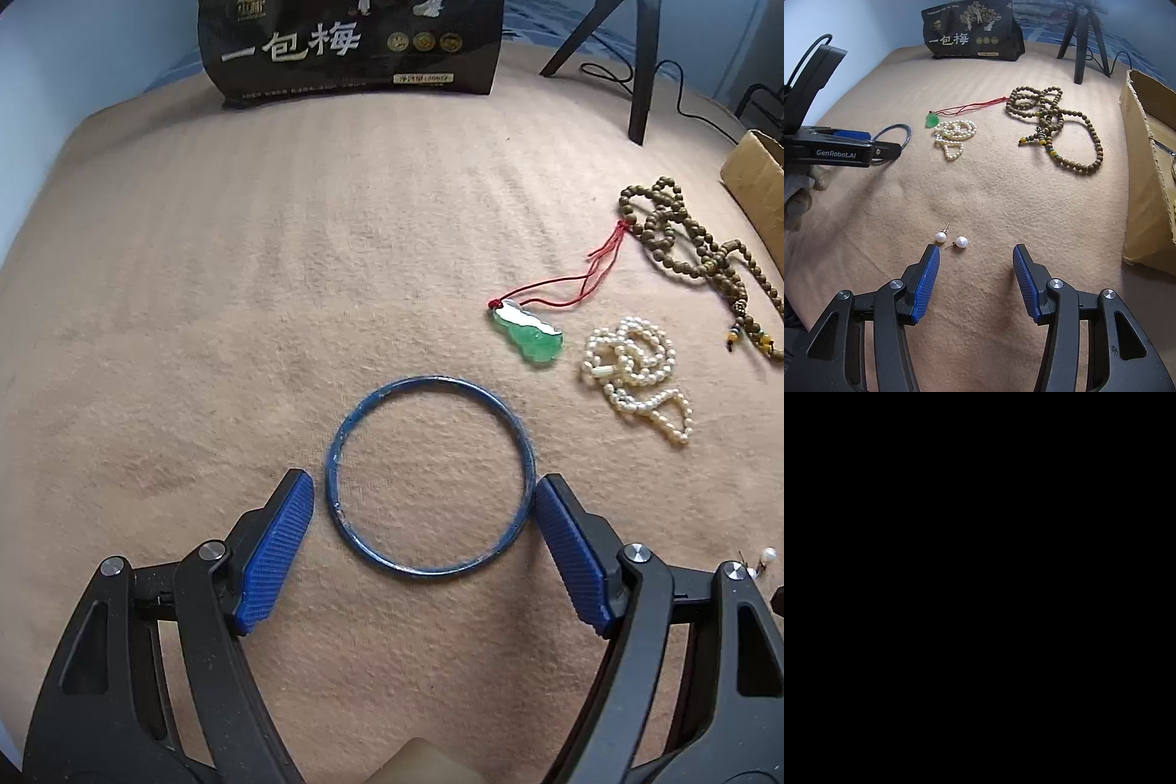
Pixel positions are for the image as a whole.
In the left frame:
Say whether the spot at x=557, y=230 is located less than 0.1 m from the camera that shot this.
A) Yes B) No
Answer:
B)
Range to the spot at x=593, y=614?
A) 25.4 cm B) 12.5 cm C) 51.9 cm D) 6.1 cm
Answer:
D)
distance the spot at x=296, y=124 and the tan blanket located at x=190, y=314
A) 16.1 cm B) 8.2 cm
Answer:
A)
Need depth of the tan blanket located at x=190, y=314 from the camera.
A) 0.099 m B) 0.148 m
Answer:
B)
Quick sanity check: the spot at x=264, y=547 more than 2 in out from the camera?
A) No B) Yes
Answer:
B)
